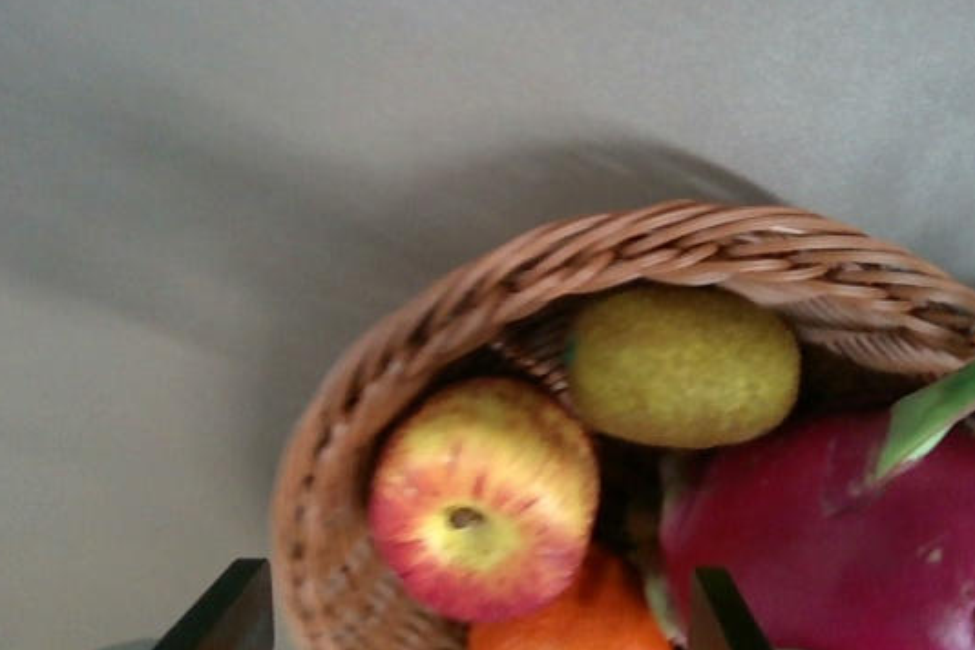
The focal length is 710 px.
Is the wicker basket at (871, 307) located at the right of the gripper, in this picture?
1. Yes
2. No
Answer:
1
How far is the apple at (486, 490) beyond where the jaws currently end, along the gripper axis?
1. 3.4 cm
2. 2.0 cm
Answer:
1
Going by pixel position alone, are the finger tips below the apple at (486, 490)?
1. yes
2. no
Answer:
1
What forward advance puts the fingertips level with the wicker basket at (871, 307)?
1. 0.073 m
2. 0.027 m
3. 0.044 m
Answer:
2
